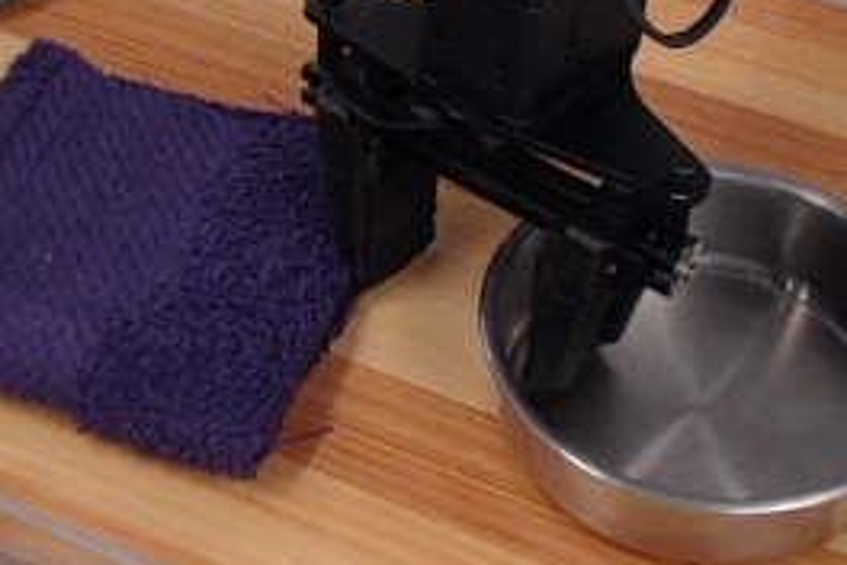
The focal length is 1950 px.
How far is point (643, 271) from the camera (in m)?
0.402
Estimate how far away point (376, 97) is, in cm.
43.0
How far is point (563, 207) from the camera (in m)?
0.408
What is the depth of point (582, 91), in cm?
40.8
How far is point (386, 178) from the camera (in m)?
0.440
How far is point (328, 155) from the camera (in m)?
0.435
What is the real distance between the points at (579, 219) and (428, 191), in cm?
6.7
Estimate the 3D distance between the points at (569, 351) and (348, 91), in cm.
7.5
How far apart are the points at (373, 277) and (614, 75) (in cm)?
8.1
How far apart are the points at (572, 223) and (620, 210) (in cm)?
1.0
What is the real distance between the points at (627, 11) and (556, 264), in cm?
5.6
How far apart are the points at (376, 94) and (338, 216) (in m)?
0.033
